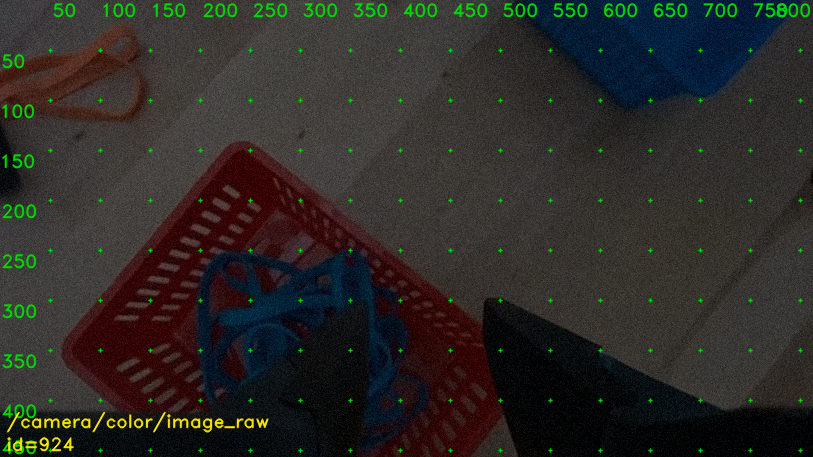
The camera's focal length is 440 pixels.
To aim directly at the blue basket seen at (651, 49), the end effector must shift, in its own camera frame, up.
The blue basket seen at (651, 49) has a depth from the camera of 18.5 cm.
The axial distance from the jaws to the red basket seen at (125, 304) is 6.5 cm.
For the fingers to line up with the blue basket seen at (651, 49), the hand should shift 10.4 cm to the right.
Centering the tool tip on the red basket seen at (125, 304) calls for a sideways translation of 11.8 cm to the left.
